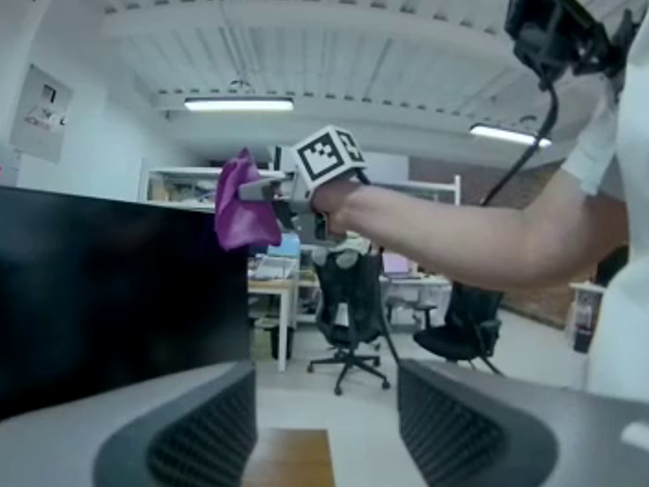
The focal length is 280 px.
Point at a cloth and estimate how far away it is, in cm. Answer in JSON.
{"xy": [245, 210], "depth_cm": 41.8}
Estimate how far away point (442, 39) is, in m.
1.678
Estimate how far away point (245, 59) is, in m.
2.440
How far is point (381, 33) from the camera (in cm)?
172.3
